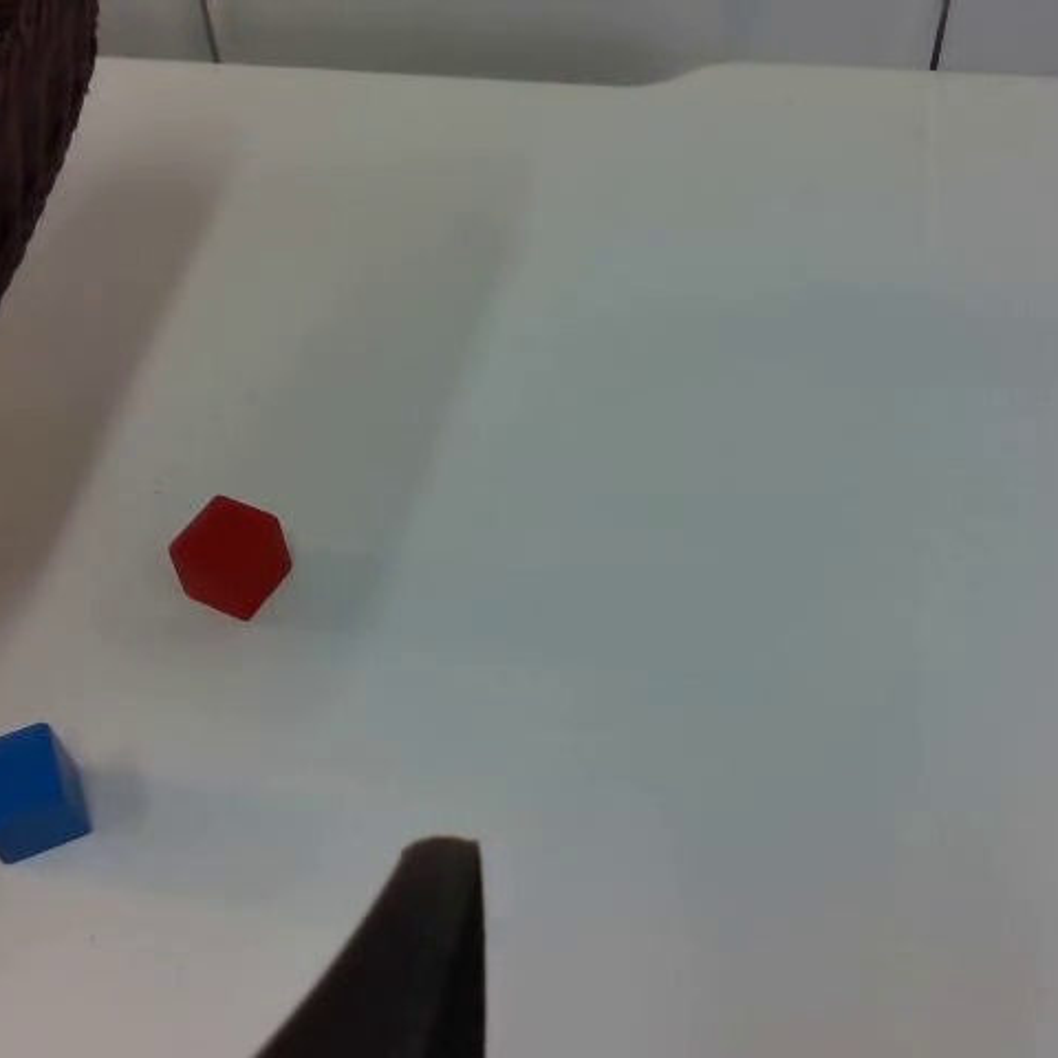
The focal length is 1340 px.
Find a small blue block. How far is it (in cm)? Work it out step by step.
Pixel: (25, 790)
Opposite edges: (2, 734), (45, 852)
Apparent size = sqrt((45 - 2)**2 + (852 - 734)**2) = 126 px
Actual size ~ 4.0 cm
Depth = focal length * actual size / apparent size = 1340 * 4.0 / 126 = 42.5 cm
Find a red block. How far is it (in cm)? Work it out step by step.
Pixel: (230, 558)
Opposite edges: (194, 601), (268, 514)
Apparent size = sqrt((268 - 194)**2 + (601 - 514)**2) = 114 px
Actual size ~ 4.4 cm
Depth = focal length * actual size / apparent size = 1340 * 4.4 / 114 = 51.7 cm
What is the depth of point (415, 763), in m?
0.45
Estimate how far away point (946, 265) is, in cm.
61.3
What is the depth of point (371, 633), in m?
0.49
